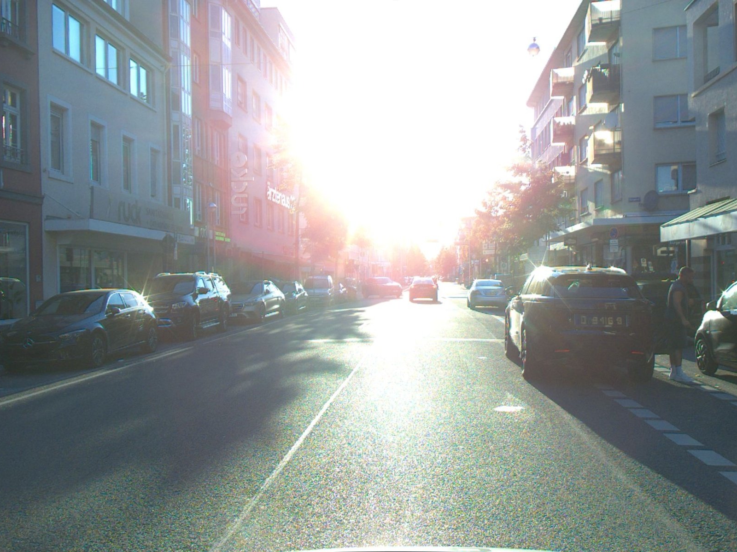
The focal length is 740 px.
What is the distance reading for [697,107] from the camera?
2551 cm

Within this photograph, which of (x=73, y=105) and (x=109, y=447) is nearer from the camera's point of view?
(x=109, y=447)

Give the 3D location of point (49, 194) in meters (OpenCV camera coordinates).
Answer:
(-8.88, -2.17, 20.98)

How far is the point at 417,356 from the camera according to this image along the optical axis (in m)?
13.9

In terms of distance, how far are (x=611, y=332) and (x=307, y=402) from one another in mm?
4327

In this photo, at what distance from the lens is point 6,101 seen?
1942cm

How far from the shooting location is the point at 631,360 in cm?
1050

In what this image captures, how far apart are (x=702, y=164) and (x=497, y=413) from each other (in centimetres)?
2023

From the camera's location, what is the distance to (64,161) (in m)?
22.3

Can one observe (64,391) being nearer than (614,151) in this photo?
Yes

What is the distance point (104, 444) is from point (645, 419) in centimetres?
566

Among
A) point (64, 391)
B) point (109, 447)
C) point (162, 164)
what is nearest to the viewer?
point (109, 447)

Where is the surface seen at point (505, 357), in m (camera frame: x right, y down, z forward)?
(2.57, 1.46, 13.83)

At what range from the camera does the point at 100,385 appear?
11555 mm

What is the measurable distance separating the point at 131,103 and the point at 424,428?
2256cm

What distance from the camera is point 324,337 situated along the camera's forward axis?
18.9m

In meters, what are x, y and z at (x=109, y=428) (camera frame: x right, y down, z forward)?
(-2.75, 1.56, 8.04)

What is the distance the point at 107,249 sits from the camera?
24.5m

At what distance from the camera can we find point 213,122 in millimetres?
36360

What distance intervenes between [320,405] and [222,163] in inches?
1210

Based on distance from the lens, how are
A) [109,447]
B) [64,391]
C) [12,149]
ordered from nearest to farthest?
[109,447], [64,391], [12,149]

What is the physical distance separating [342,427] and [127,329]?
31.2ft
